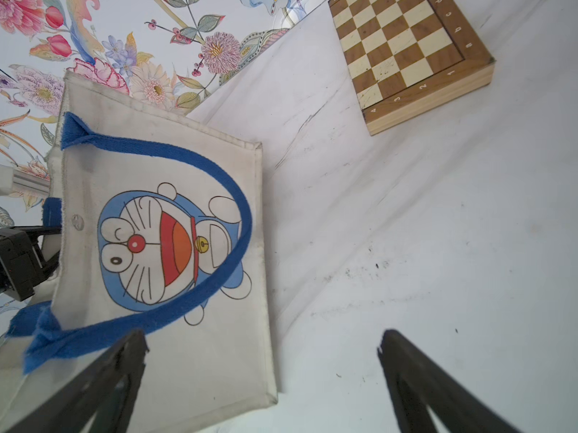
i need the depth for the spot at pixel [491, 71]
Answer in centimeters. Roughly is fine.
26 cm.
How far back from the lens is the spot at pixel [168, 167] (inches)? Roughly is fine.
10 in.
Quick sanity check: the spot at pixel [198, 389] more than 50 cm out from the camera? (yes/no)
No.
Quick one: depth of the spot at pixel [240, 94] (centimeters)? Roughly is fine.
49 cm.
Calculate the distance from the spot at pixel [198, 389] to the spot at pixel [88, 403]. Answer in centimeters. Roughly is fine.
21 cm.
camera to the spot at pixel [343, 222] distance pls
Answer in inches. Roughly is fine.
12 in.
